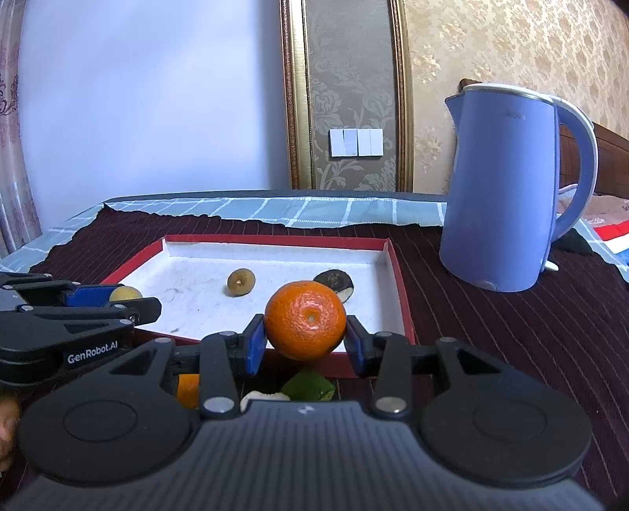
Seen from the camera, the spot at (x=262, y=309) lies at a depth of 0.288 m.
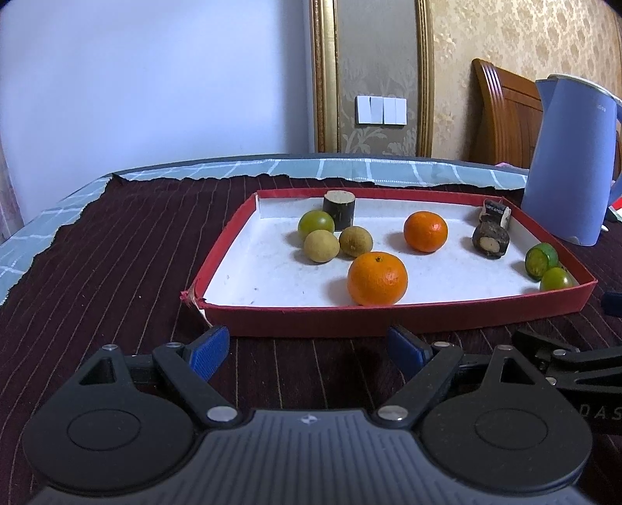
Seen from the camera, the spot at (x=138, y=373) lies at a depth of 0.082 m.
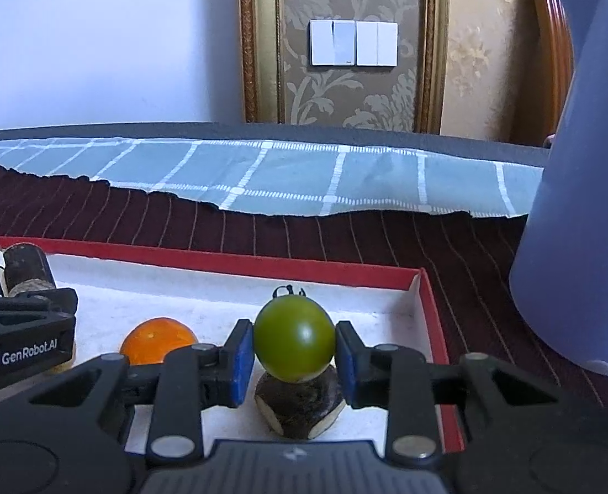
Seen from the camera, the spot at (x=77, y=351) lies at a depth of 0.216 m.
